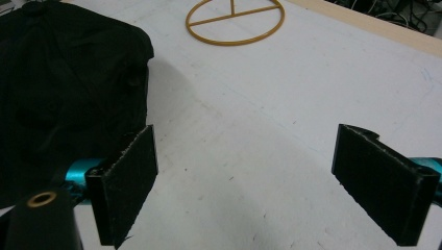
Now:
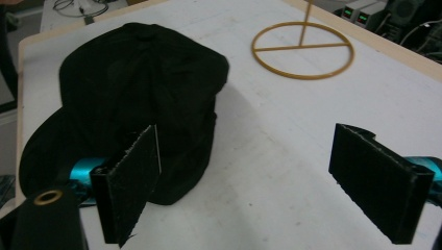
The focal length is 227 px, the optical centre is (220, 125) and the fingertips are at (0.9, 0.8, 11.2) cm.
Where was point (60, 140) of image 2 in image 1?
out of view
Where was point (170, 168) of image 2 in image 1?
[84, 141]
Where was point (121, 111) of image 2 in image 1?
[17, 93]
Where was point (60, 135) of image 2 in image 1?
out of view
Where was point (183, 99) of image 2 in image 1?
[87, 71]
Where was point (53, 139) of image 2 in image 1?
out of view
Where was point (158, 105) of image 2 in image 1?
[57, 80]
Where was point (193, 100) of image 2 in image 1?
[98, 71]
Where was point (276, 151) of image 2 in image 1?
[210, 116]
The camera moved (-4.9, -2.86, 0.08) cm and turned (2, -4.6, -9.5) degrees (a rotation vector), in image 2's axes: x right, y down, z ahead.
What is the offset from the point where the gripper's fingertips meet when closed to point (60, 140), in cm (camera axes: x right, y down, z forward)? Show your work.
Match in image 1: out of view, so can't triangulate
Depth by eye: about 25.4 cm
Right of the camera = (x - centre x) * depth / focal length = (60 - 220) * 25.4 / 227 = -17.9 cm
Down from the camera = (y - centre y) * depth / focal length = (140 - 125) * 25.4 / 227 = 1.7 cm
From the fingertips = (right, down, depth) - fingertips = (-17.9, 1.7, 25.4) - (0.9, 0.8, 11.2) = (-18.8, 0.9, 14.2) cm
Is that point where the fingertips would close? no
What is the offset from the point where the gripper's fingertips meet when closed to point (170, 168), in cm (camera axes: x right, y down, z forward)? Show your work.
Match in image 1: (84, 141)
Lens distortion: small
With the camera's turn undone = (84, 141) rotated by (-2, 4.6, 9.5) degrees = (106, 128)
Parallax in x = 106 - 170 = -64 px
Pixels from centre = 106 - 220 = -114 px
Depth = (focal length * move right - pixels from centre * move ahead) / parallax = (227 * (-4.9) - (-114) * 0.08) / (-64) = (-1112.3 - (-9.12)) / (-64) = -1103.18 / (-64) = 17.2 cm
Right of the camera = (x - centre x) * depth / focal length = (170 - 220) * 17.2 / 227 = -3.8 cm
Down from the camera = (y - centre y) * depth / focal length = (168 - 125) * 17.2 / 227 = 3.3 cm
From the fingertips = (right, down, depth) - fingertips = (-3.8, 3.3, 17.2) - (0.9, 0.8, 11.2) = (-4.7, 2.5, 6.0) cm
Is that point where the fingertips would close? no
